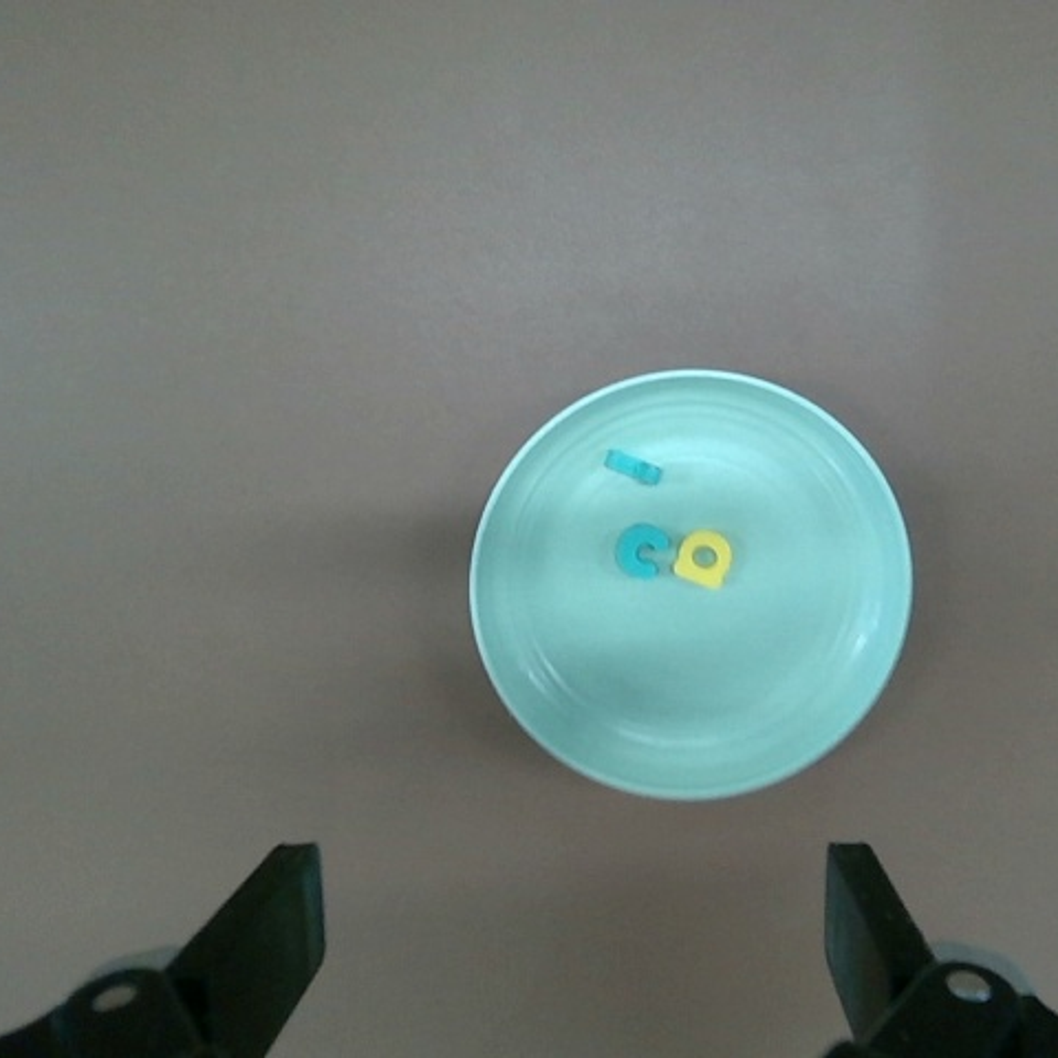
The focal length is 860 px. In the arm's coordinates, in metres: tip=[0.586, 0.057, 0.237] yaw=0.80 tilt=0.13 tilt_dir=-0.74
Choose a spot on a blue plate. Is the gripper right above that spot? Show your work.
Blue plate: at (671, 684)
Going straight down, the gripper lands at: (606, 564)
Offset right in the picture ≈ 0.030 m
Offset up in the picture ≈ -0.059 m
Picture right, in the arm's axes = (cos(yaw), sin(yaw)) = (cos(0.80), sin(0.80)) = (0.697, 0.717)
Picture up, in the arm's axes = (-sin(yaw), cos(yaw)) = (-0.717, 0.697)
Move = offset right · picture right + offset up · picture up = 0.030 · (0.697, 0.717) + (-0.059) · (-0.717, 0.697) = (0.063, -0.020) m
New position = tip + move = (0.586, 0.057) + (0.063, -0.020) = (0.649, 0.037) m
Distance to move = √(0.063² + (-0.020)²) = 0.066 m
Lined up (within 0.02 m)? 0.066 ≥ 0.02, so no
